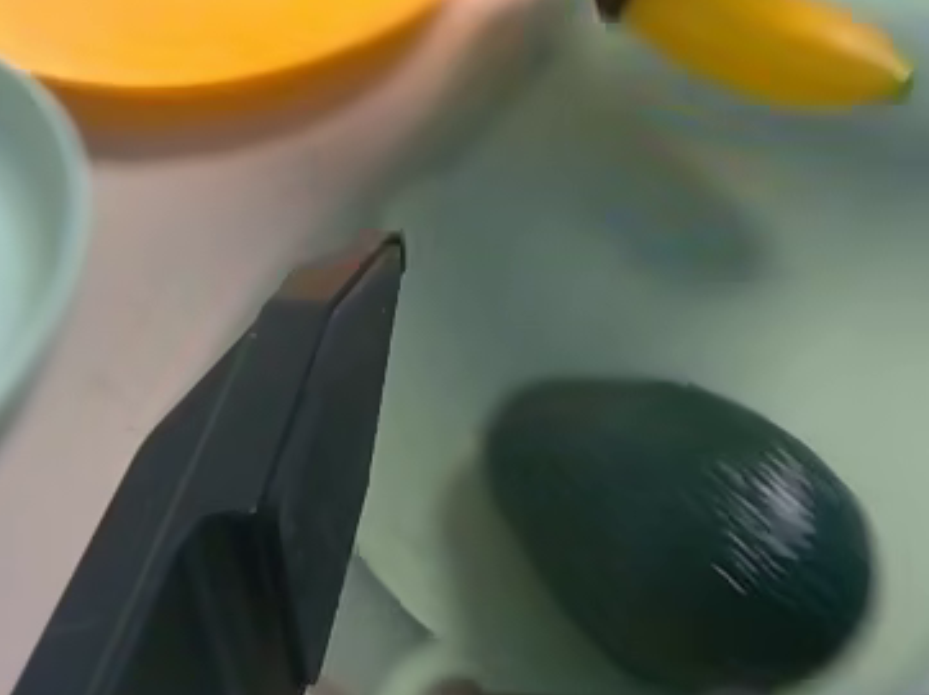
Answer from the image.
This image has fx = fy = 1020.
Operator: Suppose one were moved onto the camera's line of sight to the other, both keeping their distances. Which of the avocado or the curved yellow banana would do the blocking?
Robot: the avocado
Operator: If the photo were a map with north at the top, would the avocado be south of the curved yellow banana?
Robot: yes
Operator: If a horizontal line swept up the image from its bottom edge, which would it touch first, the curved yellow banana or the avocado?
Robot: the avocado
